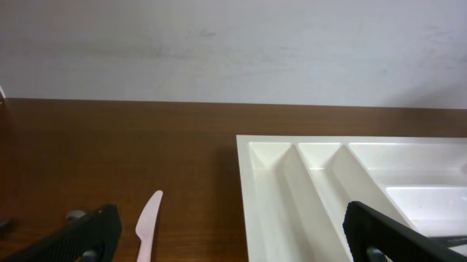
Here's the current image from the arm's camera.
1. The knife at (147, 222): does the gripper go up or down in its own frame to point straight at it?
Move the gripper down.
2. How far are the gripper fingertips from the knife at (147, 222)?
Around 22.8 cm to the knife at (147, 222).
